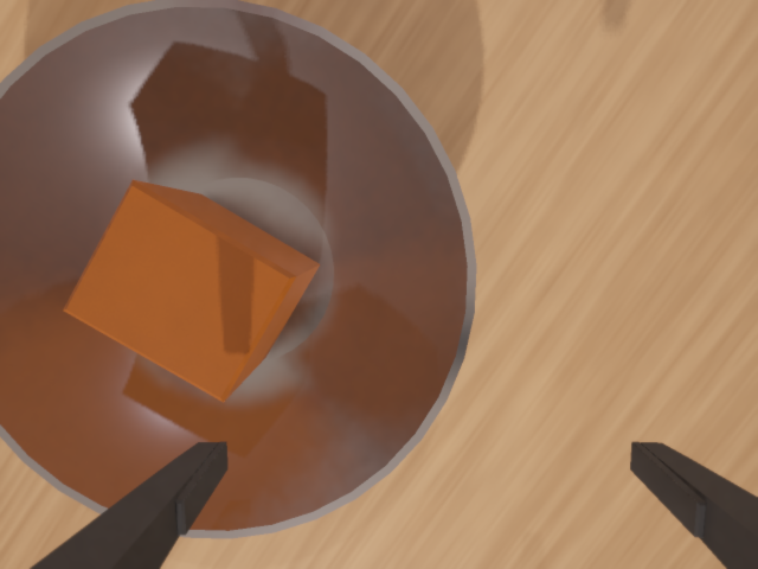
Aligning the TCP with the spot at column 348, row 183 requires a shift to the left.
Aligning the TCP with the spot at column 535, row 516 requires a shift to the right.
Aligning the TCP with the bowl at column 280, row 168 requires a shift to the left.
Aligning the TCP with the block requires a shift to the left.
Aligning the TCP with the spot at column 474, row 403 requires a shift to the right.
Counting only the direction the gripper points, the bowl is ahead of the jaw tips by 76 millimetres.
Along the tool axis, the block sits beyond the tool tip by 17 millimetres.
